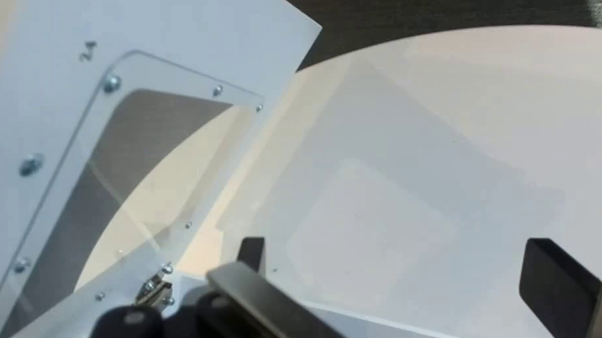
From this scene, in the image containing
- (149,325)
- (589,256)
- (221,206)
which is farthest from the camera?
(221,206)

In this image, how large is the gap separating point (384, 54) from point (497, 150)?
0.426ft

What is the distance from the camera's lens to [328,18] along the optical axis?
1.20 metres

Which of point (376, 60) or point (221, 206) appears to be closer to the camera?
point (376, 60)

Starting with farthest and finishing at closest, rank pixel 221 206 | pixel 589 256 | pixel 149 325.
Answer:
1. pixel 221 206
2. pixel 589 256
3. pixel 149 325

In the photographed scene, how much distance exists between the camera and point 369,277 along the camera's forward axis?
453mm

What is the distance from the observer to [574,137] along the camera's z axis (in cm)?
40.0

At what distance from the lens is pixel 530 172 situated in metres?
0.41

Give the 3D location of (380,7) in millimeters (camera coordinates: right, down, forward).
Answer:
(189, -382, 1153)

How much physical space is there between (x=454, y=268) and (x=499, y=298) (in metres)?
0.04

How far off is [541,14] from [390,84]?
2.679 ft

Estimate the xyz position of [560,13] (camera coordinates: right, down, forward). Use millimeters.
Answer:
(564, -338, 1057)

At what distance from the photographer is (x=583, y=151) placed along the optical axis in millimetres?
399

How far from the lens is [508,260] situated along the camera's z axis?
41.5 centimetres

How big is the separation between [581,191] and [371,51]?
21.5cm

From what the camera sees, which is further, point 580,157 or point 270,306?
point 580,157

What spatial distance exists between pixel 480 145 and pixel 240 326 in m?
0.36

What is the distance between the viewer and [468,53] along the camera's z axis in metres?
0.42

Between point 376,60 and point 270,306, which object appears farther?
point 376,60

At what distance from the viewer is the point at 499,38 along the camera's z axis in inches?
16.15

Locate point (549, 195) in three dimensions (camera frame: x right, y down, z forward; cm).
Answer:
(21.0, 2.2, 40.7)

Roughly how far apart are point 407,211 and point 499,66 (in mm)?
146

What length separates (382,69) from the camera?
17.17 inches
